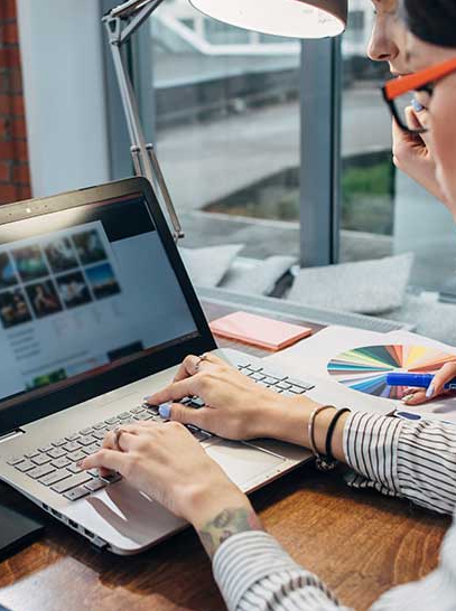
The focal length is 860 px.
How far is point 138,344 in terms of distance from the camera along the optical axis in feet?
3.55

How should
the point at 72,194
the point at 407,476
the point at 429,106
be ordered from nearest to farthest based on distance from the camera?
the point at 429,106 → the point at 407,476 → the point at 72,194

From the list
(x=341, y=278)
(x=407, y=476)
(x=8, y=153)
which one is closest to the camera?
(x=407, y=476)

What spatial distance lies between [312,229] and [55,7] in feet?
3.16

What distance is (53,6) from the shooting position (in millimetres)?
2419

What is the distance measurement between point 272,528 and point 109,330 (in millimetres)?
352

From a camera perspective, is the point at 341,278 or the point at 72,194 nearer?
the point at 72,194

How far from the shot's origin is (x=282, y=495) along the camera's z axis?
0.88m

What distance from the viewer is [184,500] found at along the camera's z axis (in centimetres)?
75

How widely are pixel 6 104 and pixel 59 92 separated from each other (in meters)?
0.17

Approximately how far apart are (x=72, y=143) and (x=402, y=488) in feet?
6.28

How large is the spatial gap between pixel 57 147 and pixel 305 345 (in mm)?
1502

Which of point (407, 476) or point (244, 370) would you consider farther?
point (244, 370)

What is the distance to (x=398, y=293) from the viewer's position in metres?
2.07

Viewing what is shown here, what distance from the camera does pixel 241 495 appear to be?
0.76 m

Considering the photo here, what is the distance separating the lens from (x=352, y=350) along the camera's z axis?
1209mm

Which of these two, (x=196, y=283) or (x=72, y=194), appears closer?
(x=72, y=194)

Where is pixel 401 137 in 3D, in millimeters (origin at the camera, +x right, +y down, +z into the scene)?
(245, -238, 1220)

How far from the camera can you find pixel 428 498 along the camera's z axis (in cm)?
85

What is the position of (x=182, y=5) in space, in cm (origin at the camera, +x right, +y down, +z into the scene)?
(-13, -87, 249)

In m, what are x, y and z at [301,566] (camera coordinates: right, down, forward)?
(0.06, 0.22, 0.73)

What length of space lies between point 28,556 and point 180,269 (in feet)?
1.52

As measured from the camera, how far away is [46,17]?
2.41 m
